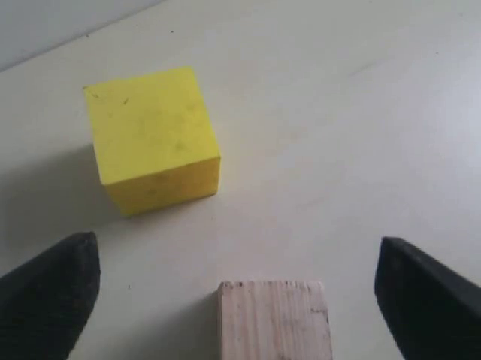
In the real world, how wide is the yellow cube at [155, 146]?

Approx. 5.9 cm.

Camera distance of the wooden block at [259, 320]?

Approx. 17.1 cm.

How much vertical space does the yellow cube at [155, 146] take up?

Approx. 5.9 cm.

